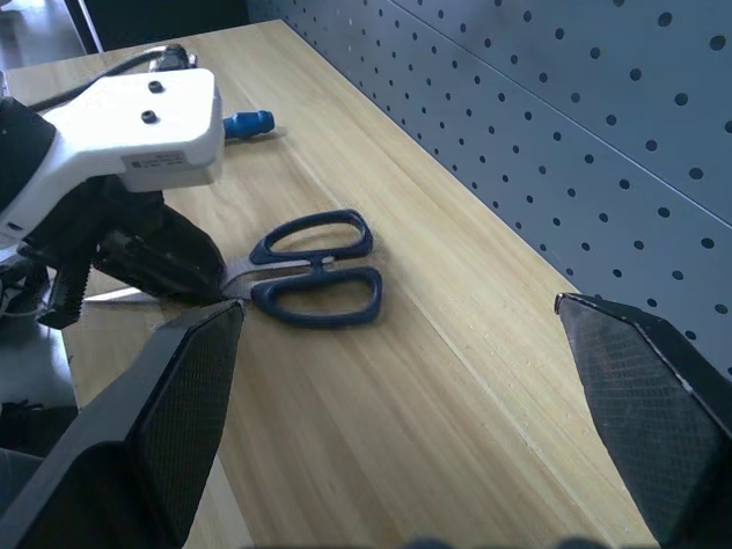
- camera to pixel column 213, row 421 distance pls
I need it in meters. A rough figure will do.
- About 0.09m.
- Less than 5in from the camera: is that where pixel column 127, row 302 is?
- Nope.
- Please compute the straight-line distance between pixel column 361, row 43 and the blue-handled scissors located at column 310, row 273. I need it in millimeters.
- About 255mm.
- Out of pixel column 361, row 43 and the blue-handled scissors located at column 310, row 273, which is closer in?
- The blue-handled scissors located at column 310, row 273.
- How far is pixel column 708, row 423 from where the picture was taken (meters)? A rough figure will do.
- About 0.06m.
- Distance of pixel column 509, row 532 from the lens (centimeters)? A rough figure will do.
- About 21cm.
